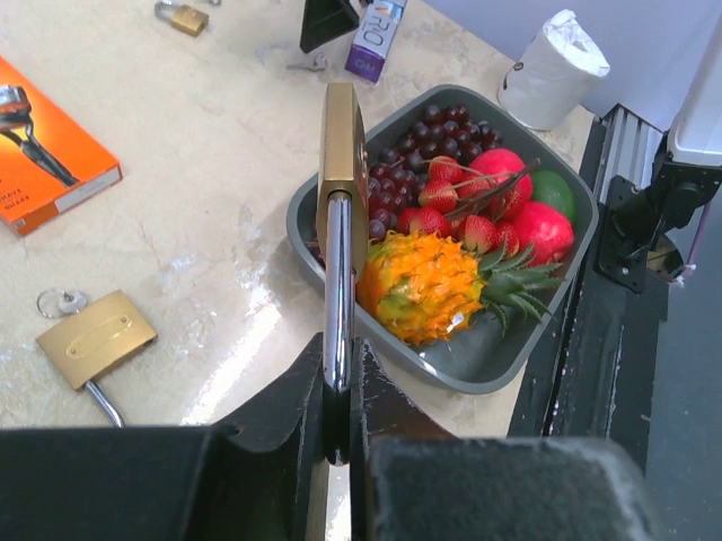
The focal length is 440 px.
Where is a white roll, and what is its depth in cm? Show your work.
Position in the image: (562, 64)
Endpoints: (527, 49), (580, 100)
Size in pixels = √((580 − 527)² + (100 − 49)²) = 74 px
Actual size ≈ 10.3 cm
Distance from the camera = focal length × actual size / size in pixels = 440 × 10.3 / 74 = 61.2 cm
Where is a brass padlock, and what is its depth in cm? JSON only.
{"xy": [184, 23], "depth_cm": 51.8}
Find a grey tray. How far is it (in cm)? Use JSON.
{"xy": [477, 361], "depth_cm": 43.2}
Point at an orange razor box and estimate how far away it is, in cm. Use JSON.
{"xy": [53, 166], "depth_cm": 37.3}
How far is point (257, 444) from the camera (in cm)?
6.4
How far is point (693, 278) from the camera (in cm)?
61.1
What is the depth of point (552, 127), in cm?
67.4
